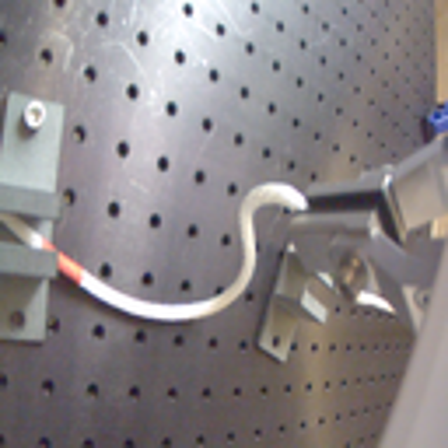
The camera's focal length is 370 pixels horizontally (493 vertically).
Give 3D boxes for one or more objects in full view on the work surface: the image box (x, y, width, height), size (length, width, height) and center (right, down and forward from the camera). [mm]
gray mounting bracket: [259, 248, 70, 112]; [58, 45, 29]; [54, 48, 251] mm

